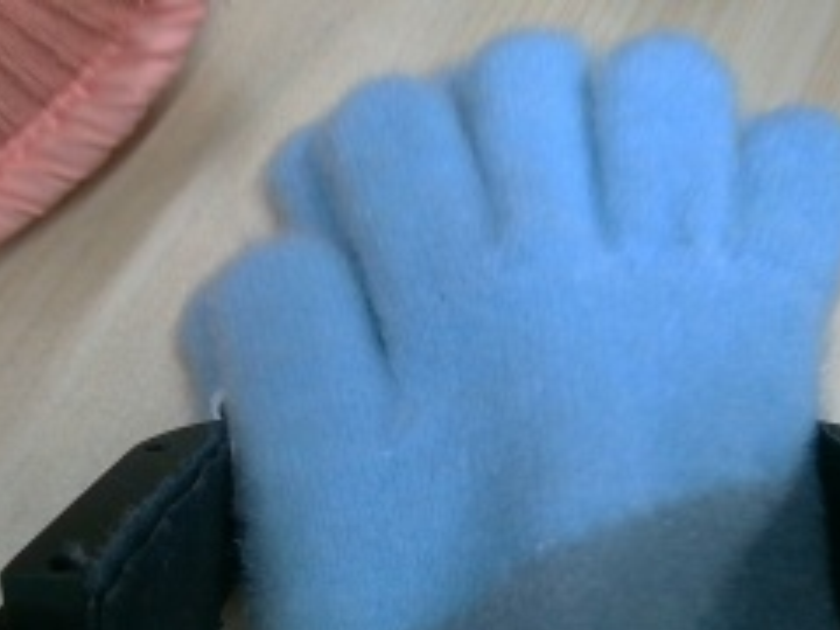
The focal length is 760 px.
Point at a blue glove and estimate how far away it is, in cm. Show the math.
Position in the image: (530, 404)
Edge pixels: (233, 438), (810, 435)
Apparent size = √((810 - 233)² + (438 - 435)²) = 577 px
Real size ≈ 6.8 cm
Depth = focal length · real size / apparent size = 760 · 6.8 / 577 = 9.0 cm
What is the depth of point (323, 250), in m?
0.093
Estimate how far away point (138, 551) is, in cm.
6.7
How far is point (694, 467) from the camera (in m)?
0.084
